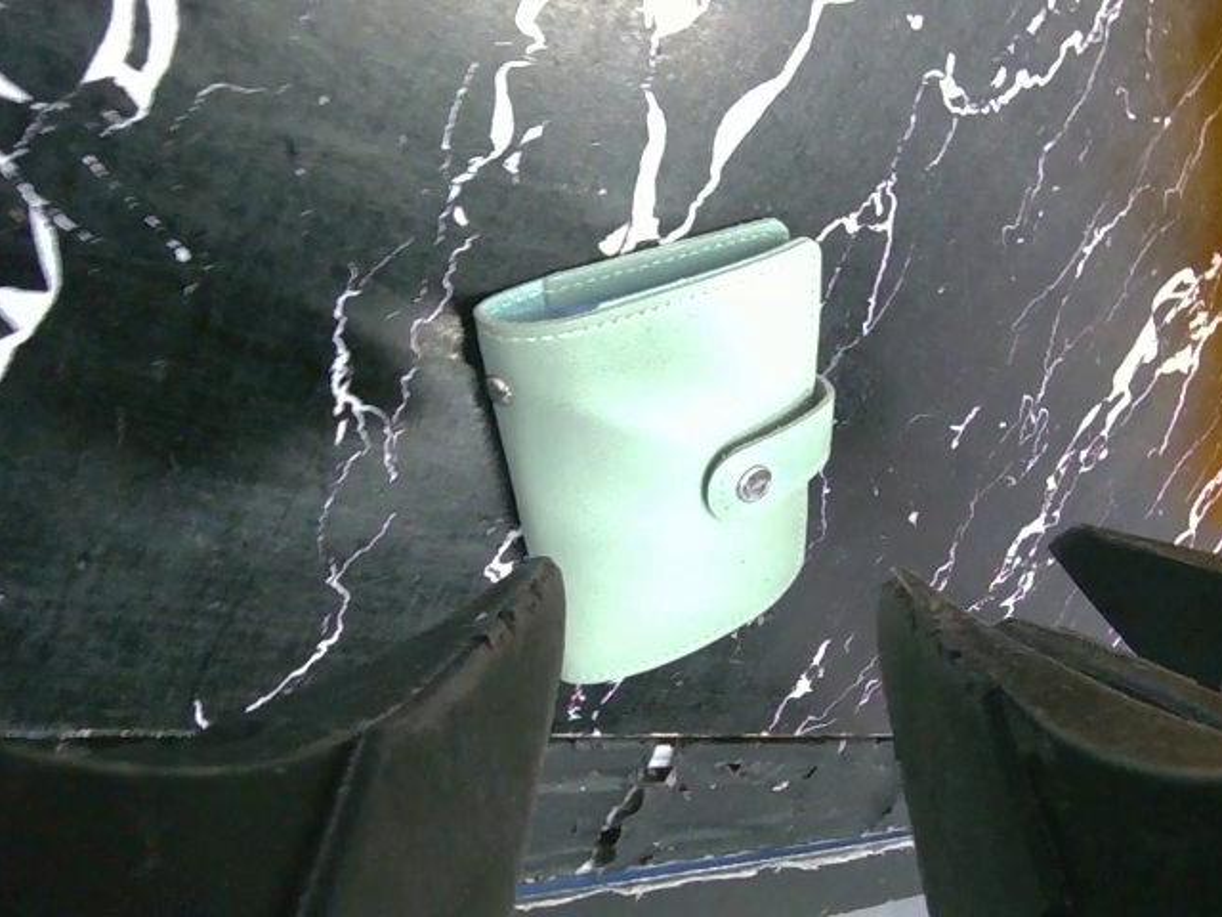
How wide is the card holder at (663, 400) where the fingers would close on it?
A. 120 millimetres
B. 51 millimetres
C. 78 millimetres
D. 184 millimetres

C. 78 millimetres

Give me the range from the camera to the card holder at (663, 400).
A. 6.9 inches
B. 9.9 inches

A. 6.9 inches

